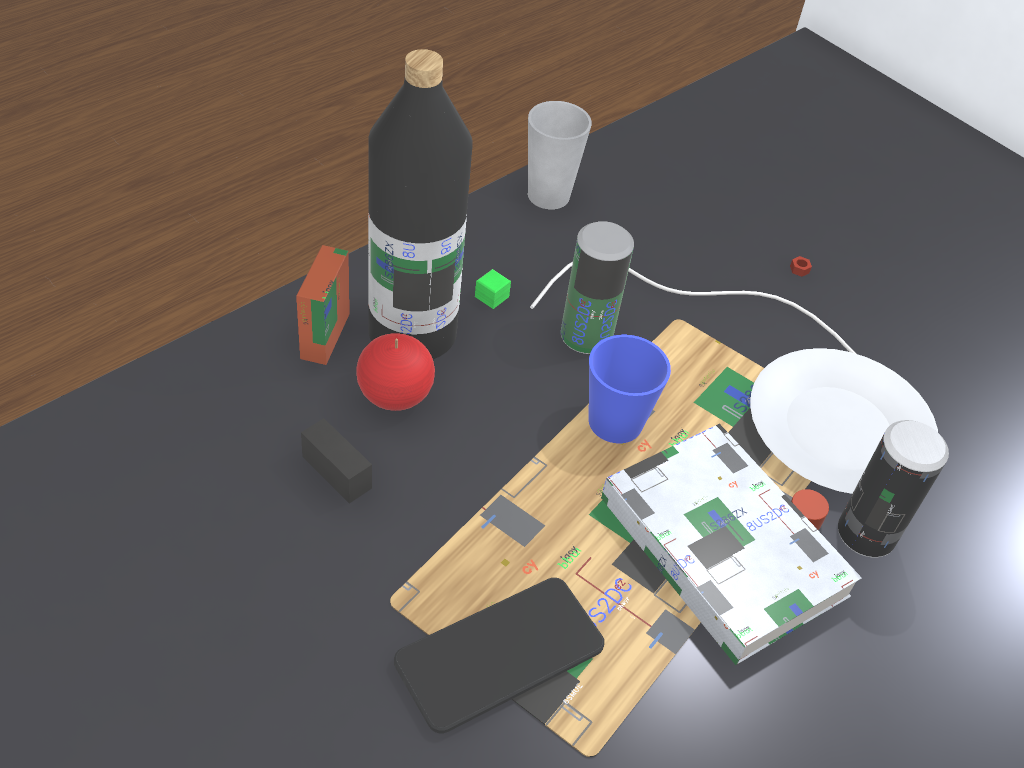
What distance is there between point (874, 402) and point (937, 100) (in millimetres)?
561

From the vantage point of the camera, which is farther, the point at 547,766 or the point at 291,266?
the point at 291,266

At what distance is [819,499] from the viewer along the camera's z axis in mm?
1047

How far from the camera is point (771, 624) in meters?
0.947

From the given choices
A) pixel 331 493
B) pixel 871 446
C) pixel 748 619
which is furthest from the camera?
pixel 871 446

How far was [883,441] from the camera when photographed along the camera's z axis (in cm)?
95.9

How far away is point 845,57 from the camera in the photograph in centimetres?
157.5

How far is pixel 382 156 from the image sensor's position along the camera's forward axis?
97.2cm

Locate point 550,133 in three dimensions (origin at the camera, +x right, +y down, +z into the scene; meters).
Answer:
(0.042, -0.276, 1.295)

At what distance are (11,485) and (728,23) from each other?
85.73 inches

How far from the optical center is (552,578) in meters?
0.983

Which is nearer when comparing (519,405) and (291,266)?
(519,405)

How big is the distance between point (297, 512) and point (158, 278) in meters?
1.132

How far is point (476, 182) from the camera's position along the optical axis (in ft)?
7.456

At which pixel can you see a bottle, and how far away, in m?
(418, 209), 0.996 m

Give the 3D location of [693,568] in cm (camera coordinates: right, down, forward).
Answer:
(15.1, 15.3, 97.6)

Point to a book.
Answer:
[729, 541]

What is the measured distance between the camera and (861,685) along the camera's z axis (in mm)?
954

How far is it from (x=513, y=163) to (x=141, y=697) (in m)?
1.607
